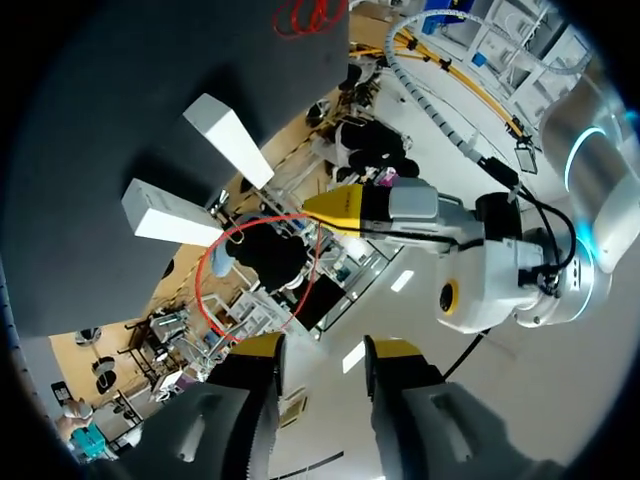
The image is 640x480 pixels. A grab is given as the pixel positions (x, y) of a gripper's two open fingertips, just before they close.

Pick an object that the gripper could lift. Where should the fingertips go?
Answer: [[229, 167], [250, 134]]

